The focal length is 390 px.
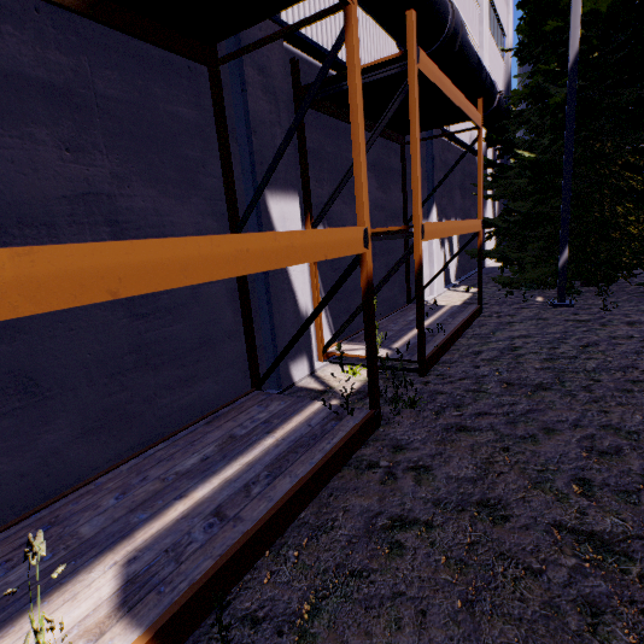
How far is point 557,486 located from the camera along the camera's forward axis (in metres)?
3.21

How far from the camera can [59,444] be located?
11.0 feet

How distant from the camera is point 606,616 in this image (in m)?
2.14

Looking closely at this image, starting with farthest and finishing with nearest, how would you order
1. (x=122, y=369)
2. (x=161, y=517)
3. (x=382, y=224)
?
(x=382, y=224) > (x=122, y=369) > (x=161, y=517)

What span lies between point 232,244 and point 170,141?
2559mm

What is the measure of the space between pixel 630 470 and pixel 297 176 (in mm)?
5482

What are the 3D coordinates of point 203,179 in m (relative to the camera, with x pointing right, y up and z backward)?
(-1.41, 1.69, -4.57)

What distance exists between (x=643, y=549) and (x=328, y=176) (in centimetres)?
632

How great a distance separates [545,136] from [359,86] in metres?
11.6

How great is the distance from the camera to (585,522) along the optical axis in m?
2.81

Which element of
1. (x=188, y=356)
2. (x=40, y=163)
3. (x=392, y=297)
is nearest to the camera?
(x=40, y=163)

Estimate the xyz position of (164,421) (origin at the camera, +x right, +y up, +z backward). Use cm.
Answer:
(-174, -110, -425)

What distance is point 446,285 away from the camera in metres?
14.0

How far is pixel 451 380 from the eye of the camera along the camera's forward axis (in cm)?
560

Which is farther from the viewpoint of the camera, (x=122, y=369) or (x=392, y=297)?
(x=392, y=297)

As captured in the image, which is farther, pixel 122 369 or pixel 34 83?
pixel 122 369

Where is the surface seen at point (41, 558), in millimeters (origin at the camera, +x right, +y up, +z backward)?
(-1927, -1626, -2629)

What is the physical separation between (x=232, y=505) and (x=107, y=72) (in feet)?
13.2

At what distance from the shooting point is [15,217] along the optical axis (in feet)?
9.95

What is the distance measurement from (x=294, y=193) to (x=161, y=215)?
2.23 m

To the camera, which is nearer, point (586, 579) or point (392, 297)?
point (586, 579)

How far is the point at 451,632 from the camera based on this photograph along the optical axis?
2130 mm

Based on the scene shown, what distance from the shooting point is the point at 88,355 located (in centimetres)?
354
